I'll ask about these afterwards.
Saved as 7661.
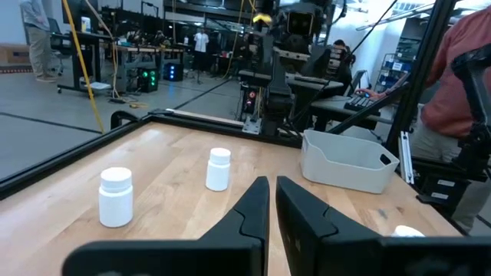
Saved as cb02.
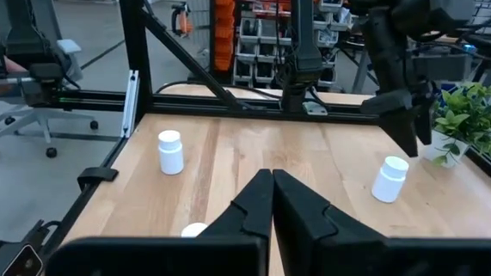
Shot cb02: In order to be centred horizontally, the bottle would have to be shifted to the right.
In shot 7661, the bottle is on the left.
